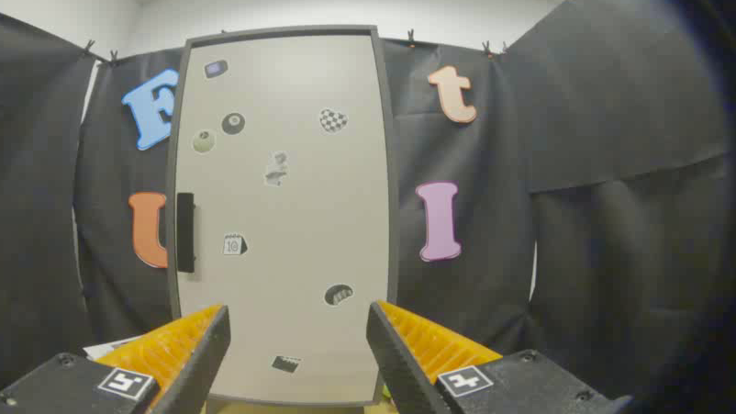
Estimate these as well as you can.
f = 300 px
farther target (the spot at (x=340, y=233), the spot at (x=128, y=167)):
the spot at (x=128, y=167)
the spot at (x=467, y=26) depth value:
179.3 cm
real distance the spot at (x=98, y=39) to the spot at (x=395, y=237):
269.2 cm
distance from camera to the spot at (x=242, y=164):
46.0 cm
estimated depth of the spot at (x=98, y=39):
124.9 cm
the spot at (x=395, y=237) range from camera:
48.3 cm
